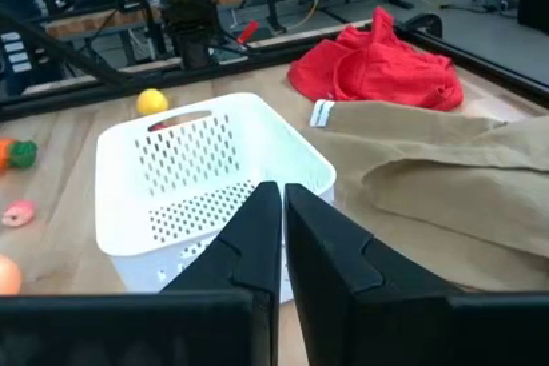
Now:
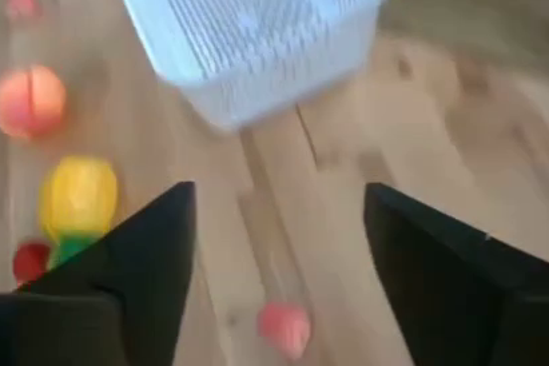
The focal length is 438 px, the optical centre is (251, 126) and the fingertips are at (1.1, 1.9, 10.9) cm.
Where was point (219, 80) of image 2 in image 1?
[153, 254]
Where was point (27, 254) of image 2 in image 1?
out of view
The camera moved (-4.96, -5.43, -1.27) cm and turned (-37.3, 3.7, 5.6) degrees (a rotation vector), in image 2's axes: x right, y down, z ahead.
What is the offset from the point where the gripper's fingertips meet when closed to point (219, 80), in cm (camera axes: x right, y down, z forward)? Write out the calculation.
Same point in image 1: (153, 254)
Lens distortion: small
With the camera's turn undone = (153, 254) rotated by (37.3, -3.7, -5.6) degrees = (118, -31)
Parallax in y = -31 - 80 = -111 px
Pixels from centre = -31 - 126 = -157 px
Depth = (focal length × move down - pixels from centre × move ahead) / parallax = (438 × (-5.43) - (-157) × (-1.27)) / (-111) = (-2378.34 - 199.39) / (-111) = -2577.73 / (-111) = 23.2 cm
Right of the camera = (x - centre x) × depth / focal length = (219 - 251) × 23.2 / 438 = -1.7 cm
Down from the camera = (y - centre y) × depth / focal length = (80 - 126) × 23.2 / 438 = -2.4 cm
From the fingertips = (right, down, depth) - fingertips = (-1.7, -2.4, 23.2) - (1.1, 1.9, 10.9) = (-2.8, -4.3, 12.3) cm
If I closed now, would that point be between the fingertips? no
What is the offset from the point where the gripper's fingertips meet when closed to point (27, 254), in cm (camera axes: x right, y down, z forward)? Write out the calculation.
Same point in image 1: out of view, so can't triangulate
Depth ≈ 28.5 cm
Right of the camera ≈ -14.8 cm
Down from the camera ≈ 8.4 cm
From the fingertips = (right, down, depth) - fingertips = (-14.8, 8.4, 28.5) - (1.1, 1.9, 10.9) = (-15.9, 6.5, 17.6) cm
If I closed now, would that point be between the fingertips? no
